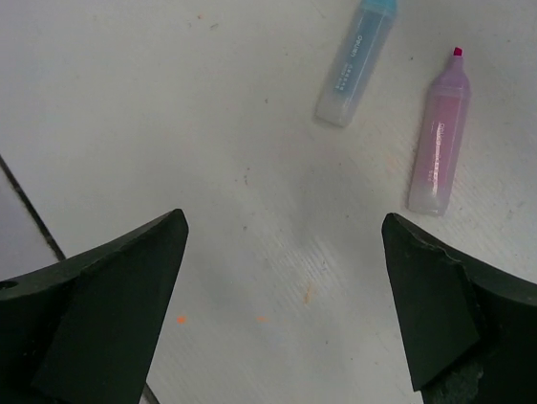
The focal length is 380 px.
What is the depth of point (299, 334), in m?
0.26
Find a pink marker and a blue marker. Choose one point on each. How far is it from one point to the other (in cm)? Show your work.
Pink marker: pixel (440, 136), depth ≈ 22.6 cm
Blue marker: pixel (356, 64), depth ≈ 23.5 cm
Gap in the image plane ≈ 6.7 cm
Depth gap = 23.5 − 22.6 = 0.9 cm
Total distance = √(gap in the image plane² + depth gap²) = √(6.7² + 0.9²) = 6.8 cm
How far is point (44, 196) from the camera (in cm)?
29.7
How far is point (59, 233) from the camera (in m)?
0.29
